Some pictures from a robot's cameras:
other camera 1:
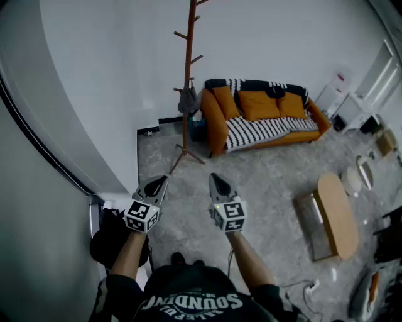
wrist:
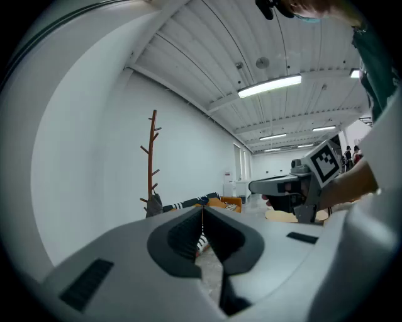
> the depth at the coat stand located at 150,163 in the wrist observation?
65.5 centimetres
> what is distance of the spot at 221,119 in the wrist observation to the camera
243.0 centimetres
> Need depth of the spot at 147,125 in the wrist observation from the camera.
114.0 centimetres
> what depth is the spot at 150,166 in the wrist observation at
65.6 centimetres
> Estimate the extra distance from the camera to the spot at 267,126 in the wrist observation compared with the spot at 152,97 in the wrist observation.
129.6 centimetres
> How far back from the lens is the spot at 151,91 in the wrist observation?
117.8 centimetres
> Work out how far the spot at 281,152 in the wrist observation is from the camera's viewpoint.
374.4 centimetres
